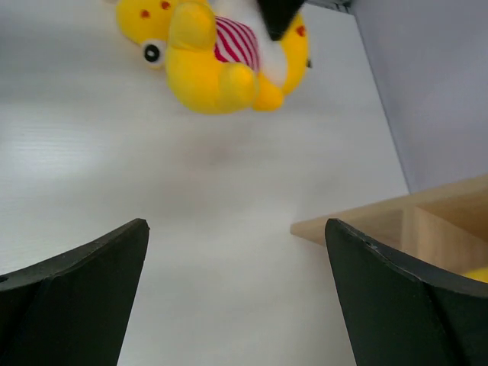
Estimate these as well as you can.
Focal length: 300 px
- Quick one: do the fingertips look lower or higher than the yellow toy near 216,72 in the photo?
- lower
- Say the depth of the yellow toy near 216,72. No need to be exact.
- 24 centimetres
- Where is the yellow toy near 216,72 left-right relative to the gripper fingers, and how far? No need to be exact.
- left 2 centimetres
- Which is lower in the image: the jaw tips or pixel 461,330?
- pixel 461,330
